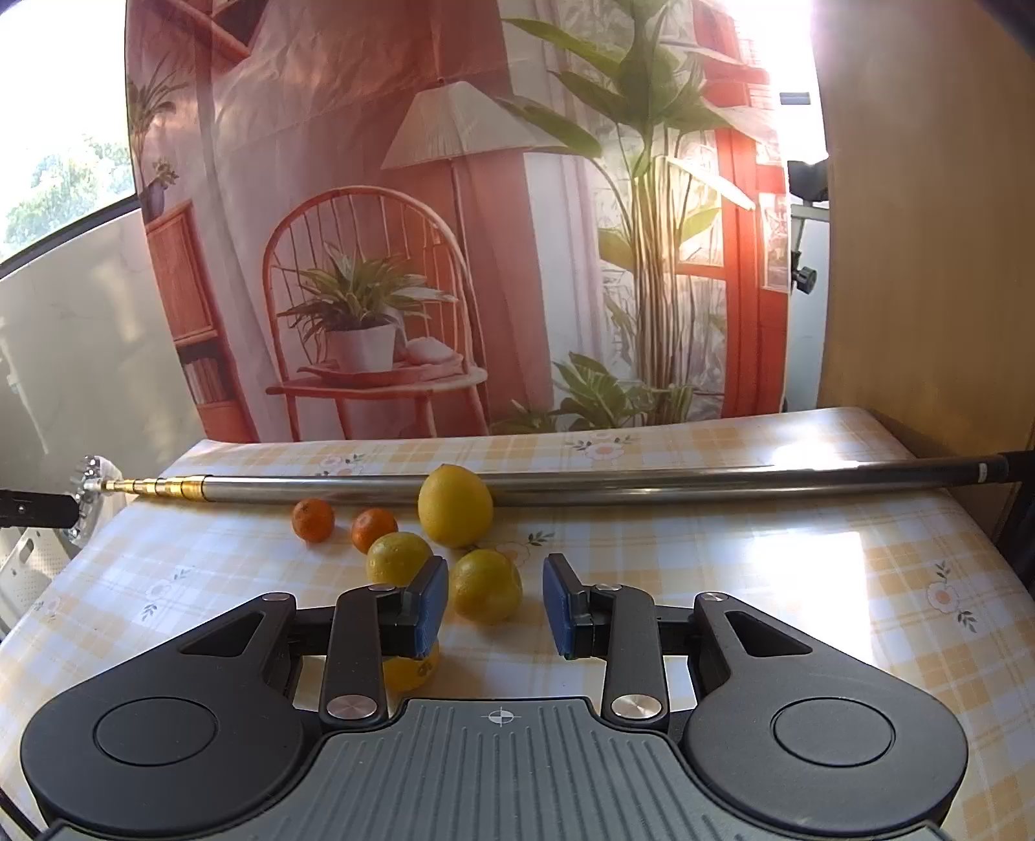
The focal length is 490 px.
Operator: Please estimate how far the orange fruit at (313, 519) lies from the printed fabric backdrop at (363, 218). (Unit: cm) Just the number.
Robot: 53.7
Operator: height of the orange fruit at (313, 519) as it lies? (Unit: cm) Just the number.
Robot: 3.1
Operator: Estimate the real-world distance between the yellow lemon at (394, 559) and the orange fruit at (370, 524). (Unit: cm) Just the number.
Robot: 6.0
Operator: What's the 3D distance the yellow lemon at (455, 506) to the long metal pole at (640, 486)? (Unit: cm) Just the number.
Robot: 14.2
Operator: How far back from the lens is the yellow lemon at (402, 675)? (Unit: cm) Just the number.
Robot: 22.5
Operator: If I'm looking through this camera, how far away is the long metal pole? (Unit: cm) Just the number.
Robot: 36.2
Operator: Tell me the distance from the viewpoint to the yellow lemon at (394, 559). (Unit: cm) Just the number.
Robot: 30.9
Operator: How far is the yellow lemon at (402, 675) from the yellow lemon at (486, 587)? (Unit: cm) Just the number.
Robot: 7.5
